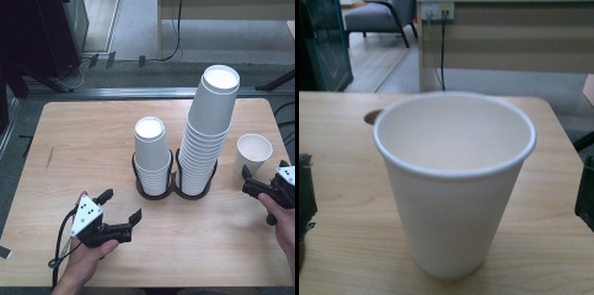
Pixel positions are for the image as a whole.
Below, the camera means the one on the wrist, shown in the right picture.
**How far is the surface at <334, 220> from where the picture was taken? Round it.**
About 9 in.

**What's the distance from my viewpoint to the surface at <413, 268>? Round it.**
About 8 in.

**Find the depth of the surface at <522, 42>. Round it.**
About 57 in.

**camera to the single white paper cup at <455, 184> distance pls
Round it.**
About 5 in.

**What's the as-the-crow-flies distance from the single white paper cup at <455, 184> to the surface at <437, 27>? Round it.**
About 58 in.

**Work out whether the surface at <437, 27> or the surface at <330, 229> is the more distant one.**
The surface at <437, 27>.

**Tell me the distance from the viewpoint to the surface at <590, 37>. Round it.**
About 56 in.

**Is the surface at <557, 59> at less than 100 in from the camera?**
Yes.

